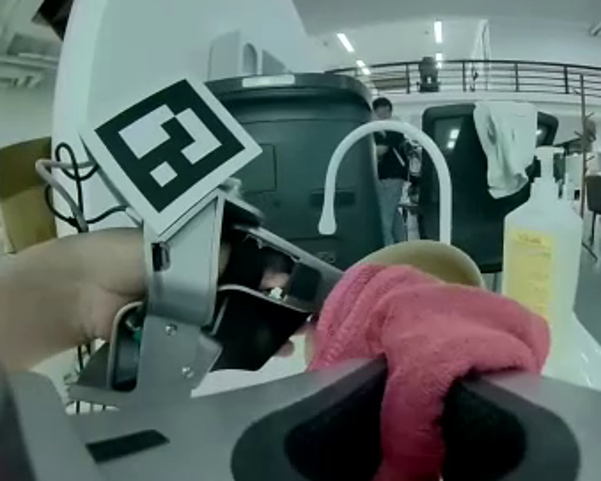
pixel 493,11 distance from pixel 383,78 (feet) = 9
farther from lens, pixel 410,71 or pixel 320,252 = pixel 410,71
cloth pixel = 422,357
